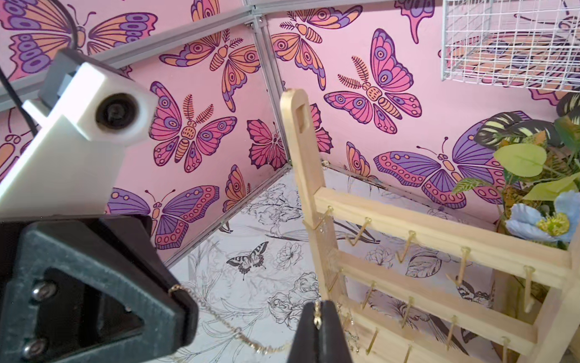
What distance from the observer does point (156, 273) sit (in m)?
0.134

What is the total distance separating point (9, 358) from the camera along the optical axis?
130mm

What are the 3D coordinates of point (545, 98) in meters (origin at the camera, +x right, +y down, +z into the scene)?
(0.372, -0.112, 0.366)

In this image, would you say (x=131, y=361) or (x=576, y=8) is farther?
(x=576, y=8)

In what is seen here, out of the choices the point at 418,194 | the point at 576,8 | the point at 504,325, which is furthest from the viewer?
the point at 418,194

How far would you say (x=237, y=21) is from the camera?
64.8cm

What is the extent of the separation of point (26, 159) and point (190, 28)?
539mm

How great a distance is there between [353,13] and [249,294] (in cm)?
53.5

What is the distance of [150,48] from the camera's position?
0.553 metres

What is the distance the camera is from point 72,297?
13.8 cm

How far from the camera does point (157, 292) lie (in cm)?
12.4

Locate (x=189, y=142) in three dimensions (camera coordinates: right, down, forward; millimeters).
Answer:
(-231, -87, 683)

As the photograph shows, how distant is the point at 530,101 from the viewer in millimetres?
381

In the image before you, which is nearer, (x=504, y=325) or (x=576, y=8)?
(x=504, y=325)

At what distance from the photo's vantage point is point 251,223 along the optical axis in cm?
68.7

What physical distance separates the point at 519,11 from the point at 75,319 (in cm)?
51.6

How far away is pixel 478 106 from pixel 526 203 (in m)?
0.259

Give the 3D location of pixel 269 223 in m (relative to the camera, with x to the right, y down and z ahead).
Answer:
(-0.042, 0.088, 0.671)

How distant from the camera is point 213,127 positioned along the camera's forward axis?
0.713m

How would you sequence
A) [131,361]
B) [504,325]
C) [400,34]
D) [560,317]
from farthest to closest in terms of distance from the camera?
[400,34], [504,325], [560,317], [131,361]

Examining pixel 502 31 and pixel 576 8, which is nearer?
pixel 576 8

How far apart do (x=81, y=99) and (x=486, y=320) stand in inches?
12.72
